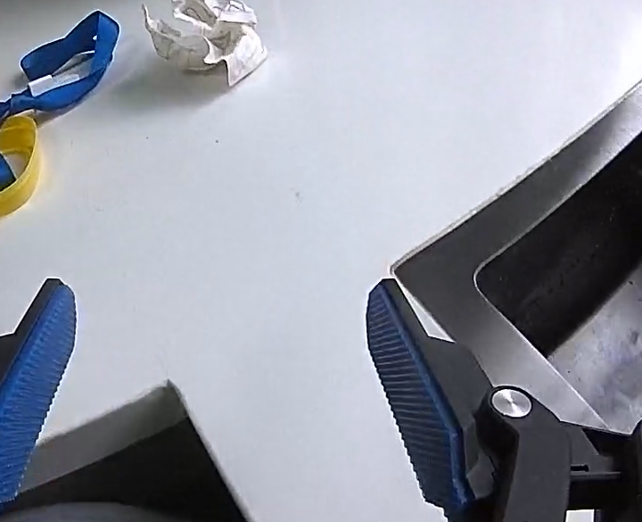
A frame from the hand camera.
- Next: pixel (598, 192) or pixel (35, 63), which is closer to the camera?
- pixel (598, 192)
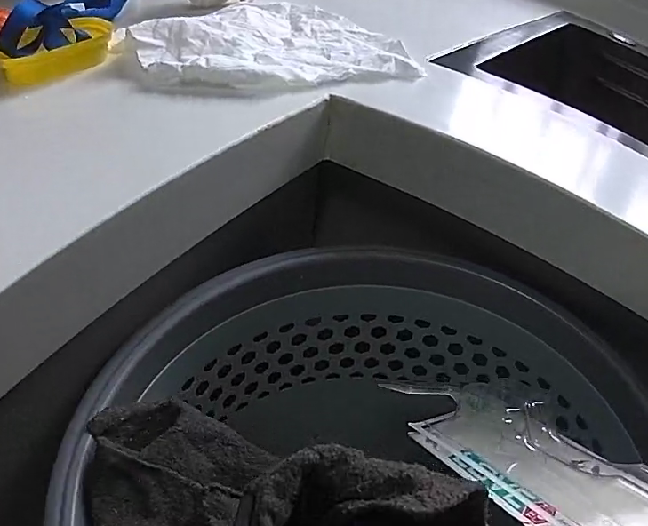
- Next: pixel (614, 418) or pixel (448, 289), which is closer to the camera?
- pixel (614, 418)
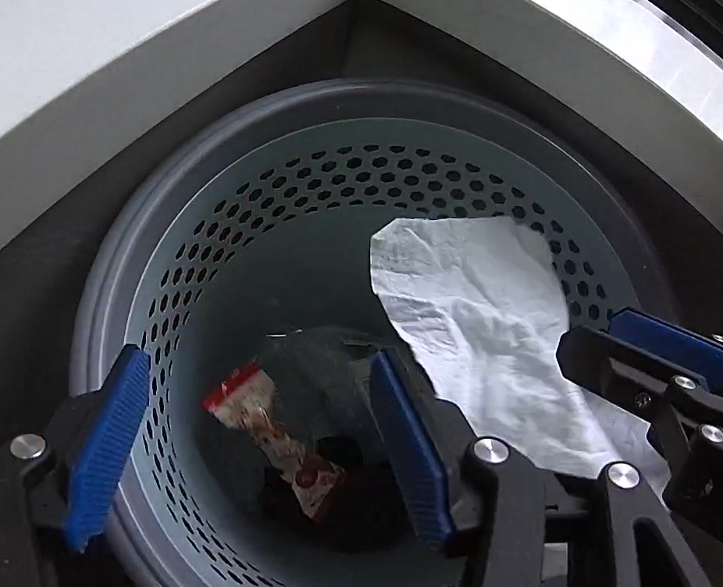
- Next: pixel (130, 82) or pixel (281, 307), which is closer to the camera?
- pixel (130, 82)
